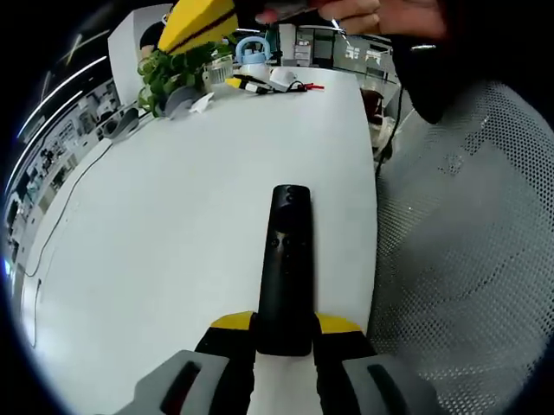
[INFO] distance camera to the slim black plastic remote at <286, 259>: 12 centimeters
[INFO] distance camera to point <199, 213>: 17 centimeters
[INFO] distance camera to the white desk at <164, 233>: 16 centimeters
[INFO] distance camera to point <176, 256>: 14 centimeters
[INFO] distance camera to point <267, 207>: 17 centimeters
